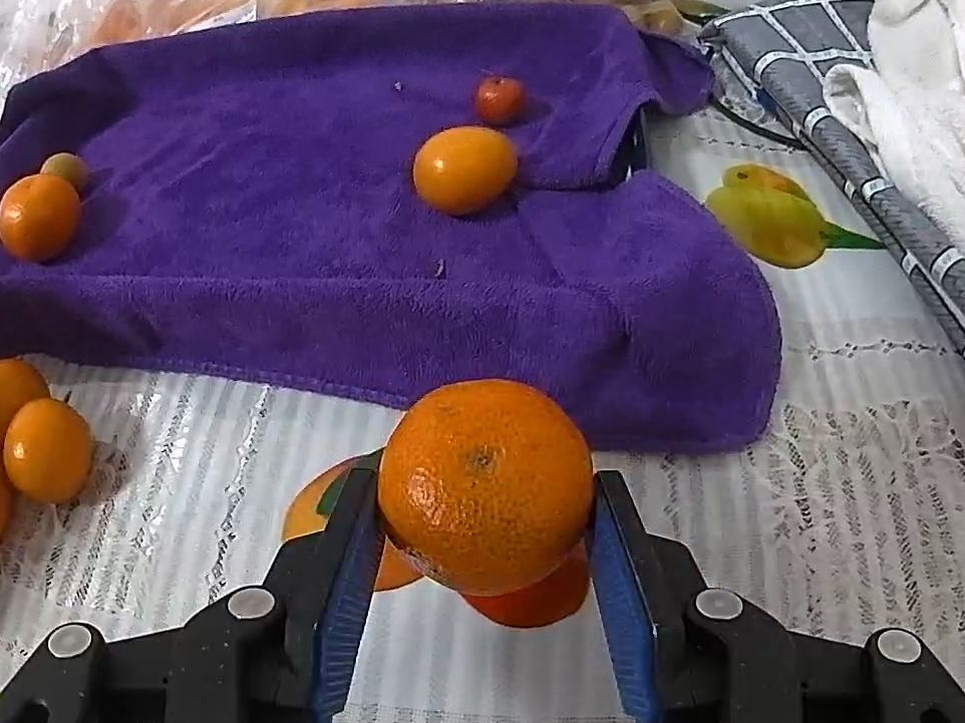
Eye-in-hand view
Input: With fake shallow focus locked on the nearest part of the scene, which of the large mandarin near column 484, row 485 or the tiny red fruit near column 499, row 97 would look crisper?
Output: the large mandarin
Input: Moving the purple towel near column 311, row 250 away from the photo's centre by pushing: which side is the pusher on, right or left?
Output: right
